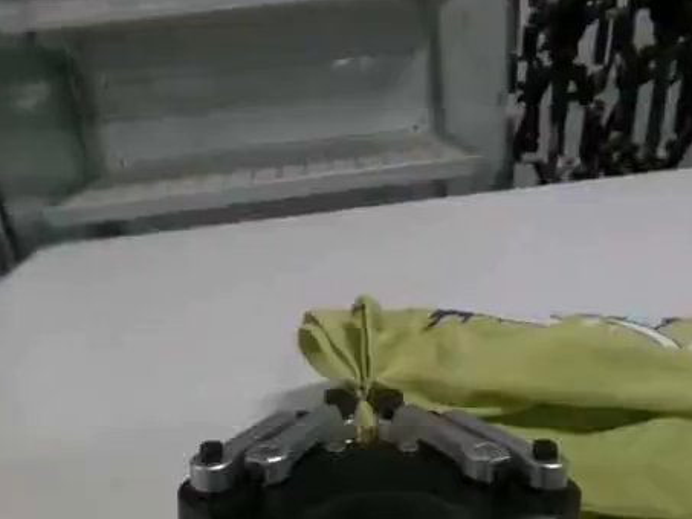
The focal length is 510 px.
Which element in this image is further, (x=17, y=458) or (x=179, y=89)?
(x=179, y=89)

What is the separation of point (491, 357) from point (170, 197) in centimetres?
90.1

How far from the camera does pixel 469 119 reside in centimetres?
109.8

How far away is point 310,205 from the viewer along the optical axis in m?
1.401

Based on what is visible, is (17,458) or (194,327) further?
(194,327)

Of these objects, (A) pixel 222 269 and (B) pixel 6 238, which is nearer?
(A) pixel 222 269

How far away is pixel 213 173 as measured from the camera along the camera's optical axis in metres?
1.161

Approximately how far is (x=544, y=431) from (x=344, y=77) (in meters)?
1.220

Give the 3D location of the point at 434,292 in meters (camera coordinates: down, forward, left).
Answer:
(0.026, 0.401, -0.070)

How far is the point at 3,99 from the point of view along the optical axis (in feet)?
3.051

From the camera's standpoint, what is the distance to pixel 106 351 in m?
0.359

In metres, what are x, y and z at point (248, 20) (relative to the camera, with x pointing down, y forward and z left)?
(-0.586, 1.243, 0.241)

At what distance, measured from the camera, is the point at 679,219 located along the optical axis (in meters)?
0.497

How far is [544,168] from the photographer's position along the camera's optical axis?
120.8 cm

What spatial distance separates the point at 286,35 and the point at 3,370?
1.122 m

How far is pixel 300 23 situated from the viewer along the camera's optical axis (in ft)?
4.131

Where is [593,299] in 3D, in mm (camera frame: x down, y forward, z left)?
(29, 366, -178)

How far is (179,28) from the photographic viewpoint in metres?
1.230

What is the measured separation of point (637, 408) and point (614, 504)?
5.6 cm

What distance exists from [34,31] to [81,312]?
0.766m

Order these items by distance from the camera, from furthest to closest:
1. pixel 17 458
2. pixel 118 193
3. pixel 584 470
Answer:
1. pixel 118 193
2. pixel 17 458
3. pixel 584 470

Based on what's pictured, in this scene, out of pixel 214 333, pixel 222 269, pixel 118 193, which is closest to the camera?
pixel 214 333

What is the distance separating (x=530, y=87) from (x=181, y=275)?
109.2cm
